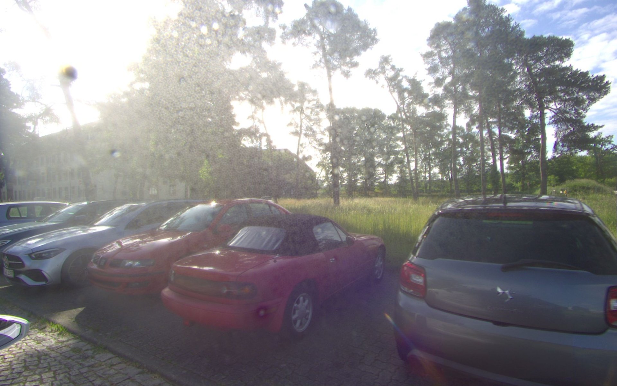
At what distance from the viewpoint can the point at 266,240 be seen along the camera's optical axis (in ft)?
13.1

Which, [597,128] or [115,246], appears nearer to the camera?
[115,246]

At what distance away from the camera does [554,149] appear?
123 feet

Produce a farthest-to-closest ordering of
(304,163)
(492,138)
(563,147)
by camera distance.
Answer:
(304,163), (492,138), (563,147)

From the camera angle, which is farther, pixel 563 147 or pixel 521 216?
pixel 563 147

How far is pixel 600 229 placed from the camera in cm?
212

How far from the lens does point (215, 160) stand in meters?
14.0

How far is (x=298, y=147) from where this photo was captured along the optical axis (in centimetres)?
5530

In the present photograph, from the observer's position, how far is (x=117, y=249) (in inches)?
186

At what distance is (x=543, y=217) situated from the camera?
224cm

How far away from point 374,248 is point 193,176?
25.7 m

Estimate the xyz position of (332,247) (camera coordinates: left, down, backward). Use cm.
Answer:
(-34, 68, -459)

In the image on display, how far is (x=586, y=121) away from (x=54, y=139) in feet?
171

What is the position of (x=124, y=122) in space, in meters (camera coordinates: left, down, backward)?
(8.17, -3.25, -13.95)

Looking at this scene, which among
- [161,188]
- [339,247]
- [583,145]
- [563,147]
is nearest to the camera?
[339,247]

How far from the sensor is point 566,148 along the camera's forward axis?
122 feet

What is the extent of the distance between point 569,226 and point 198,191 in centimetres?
2838

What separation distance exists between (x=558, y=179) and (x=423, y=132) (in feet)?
137

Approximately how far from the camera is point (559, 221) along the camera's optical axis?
2224mm

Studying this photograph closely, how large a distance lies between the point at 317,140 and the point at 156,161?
1106 inches

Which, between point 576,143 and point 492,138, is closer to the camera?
point 576,143

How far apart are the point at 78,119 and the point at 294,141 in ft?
124

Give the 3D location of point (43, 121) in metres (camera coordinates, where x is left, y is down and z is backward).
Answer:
(19.26, -5.39, -22.94)
